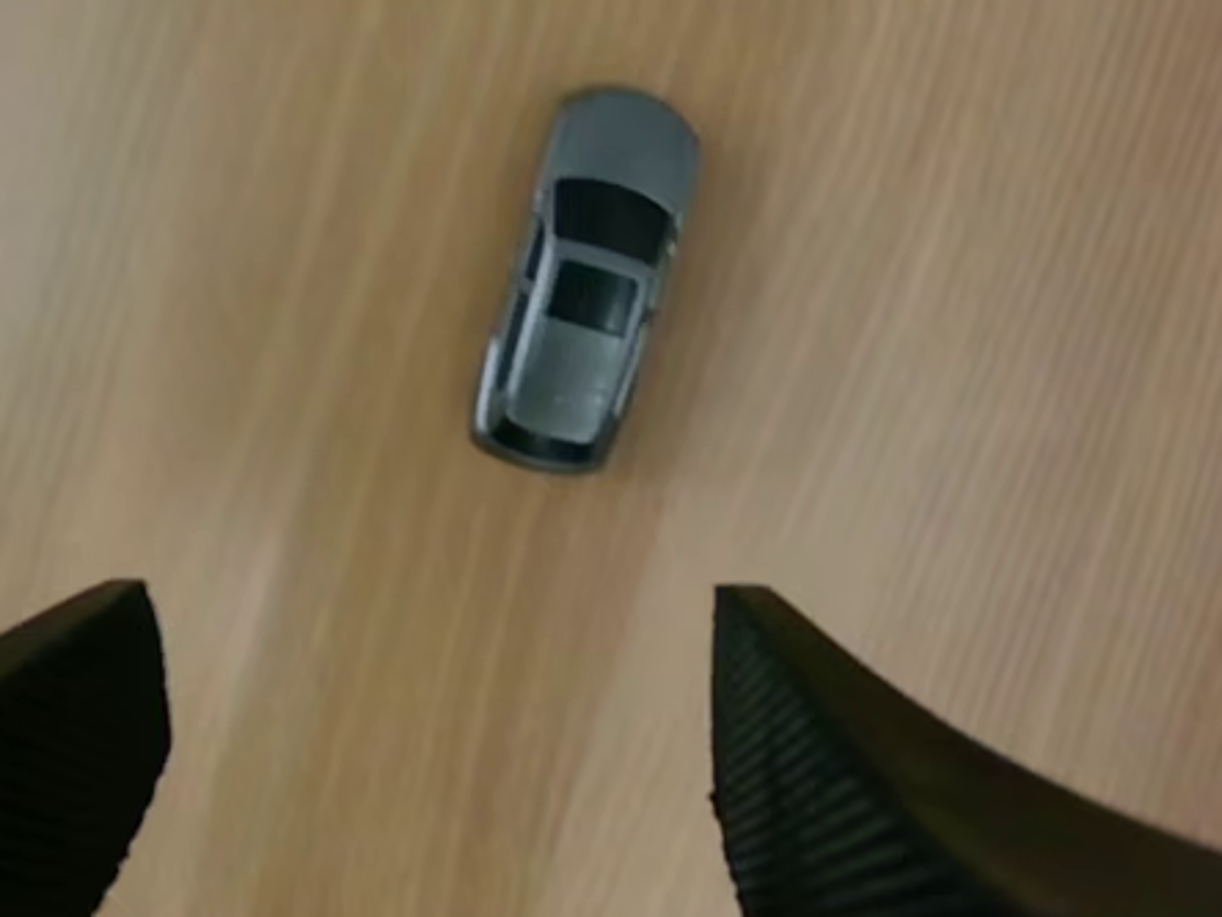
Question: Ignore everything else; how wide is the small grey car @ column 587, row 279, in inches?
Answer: Somewhere near 1.0 in.

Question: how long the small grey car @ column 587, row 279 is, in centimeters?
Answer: close to 6.8 cm

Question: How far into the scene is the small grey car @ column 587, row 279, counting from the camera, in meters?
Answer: Maybe 0.176 m.

